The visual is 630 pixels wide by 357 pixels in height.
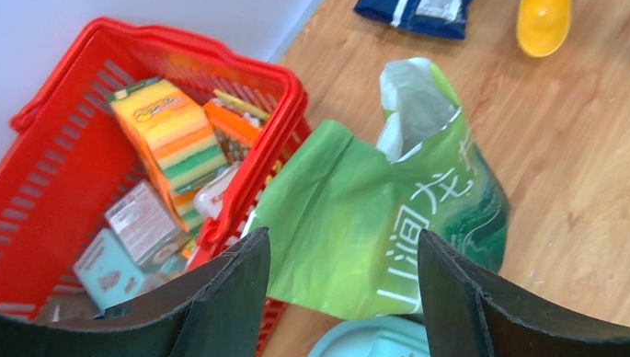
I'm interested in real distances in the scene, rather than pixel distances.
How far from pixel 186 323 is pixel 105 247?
0.523 meters

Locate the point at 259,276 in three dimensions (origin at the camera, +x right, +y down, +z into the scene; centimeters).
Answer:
(-1.8, 3.2, 12.9)

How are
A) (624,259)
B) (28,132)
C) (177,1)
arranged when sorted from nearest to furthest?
(624,259) < (28,132) < (177,1)

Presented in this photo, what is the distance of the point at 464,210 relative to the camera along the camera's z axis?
33.1 centimetres

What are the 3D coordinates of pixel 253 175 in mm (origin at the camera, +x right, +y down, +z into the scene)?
(-48, -2, 319)

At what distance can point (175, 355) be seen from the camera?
0.067 meters

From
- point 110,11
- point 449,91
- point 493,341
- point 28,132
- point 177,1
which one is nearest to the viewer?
point 493,341

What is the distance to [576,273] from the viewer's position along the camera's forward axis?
15.86 inches

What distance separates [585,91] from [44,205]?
67.6 cm

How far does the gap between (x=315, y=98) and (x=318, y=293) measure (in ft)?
1.340

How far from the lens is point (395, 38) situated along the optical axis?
61.1 cm

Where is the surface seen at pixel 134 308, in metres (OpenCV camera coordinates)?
(-0.034, 0.025, 0.077)

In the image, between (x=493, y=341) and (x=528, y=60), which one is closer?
(x=493, y=341)

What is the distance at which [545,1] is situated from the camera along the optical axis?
492 millimetres

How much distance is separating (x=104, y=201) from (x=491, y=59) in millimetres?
561

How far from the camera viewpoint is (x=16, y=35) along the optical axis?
1.453ft

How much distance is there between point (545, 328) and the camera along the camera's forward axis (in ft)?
0.205

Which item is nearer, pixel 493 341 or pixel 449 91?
pixel 493 341

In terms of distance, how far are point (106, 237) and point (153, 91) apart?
0.655 feet

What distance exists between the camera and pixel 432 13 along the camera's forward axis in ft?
1.764

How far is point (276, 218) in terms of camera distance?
0.252 metres

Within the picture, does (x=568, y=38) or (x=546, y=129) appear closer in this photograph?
(x=546, y=129)

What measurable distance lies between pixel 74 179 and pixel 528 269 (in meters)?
0.555
